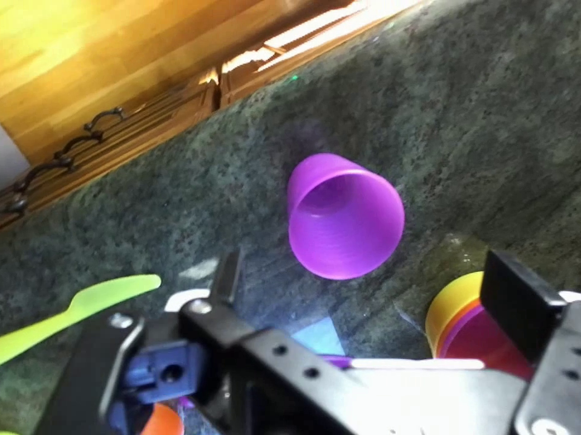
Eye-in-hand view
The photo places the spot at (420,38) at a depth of 33 centimeters.
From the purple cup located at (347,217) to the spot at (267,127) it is 9 centimeters.
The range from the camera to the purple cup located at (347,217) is 36 centimeters.
